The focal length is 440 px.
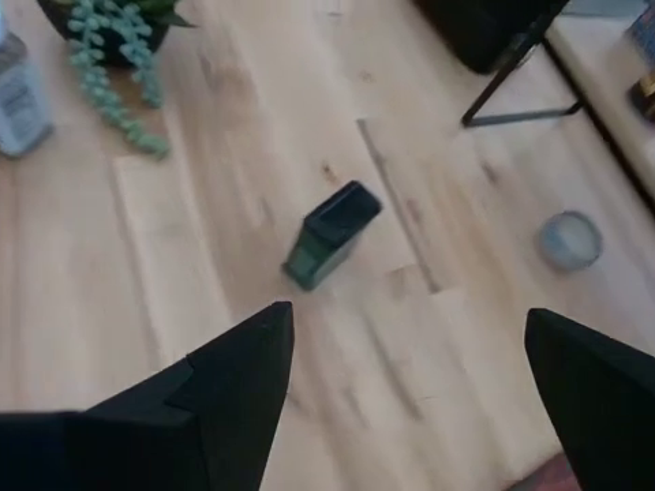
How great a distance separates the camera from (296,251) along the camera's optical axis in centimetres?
32.1

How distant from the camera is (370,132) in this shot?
1.480 ft

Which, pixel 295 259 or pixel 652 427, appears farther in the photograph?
pixel 295 259

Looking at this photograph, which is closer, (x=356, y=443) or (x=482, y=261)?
(x=356, y=443)

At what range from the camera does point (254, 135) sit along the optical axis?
1.346 ft

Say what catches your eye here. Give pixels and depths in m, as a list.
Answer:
- green tin [332, 235]: 0.290 m

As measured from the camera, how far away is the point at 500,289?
1.340 feet

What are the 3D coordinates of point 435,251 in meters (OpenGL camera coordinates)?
(0.103, -0.006, -0.408)

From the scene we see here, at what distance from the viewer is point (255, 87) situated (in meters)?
0.436

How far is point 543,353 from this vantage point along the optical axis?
9.4 centimetres

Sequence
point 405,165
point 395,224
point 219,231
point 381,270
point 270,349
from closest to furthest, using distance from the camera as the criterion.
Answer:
point 270,349
point 219,231
point 381,270
point 395,224
point 405,165

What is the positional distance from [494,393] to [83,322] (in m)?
0.315

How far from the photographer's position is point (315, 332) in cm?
34.5

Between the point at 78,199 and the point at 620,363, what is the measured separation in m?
0.361

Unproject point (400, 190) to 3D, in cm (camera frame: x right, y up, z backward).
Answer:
(7.2, 5.4, -42.9)

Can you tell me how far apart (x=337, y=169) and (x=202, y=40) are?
0.185 m

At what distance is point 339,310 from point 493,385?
0.484 feet

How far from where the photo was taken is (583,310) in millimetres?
425
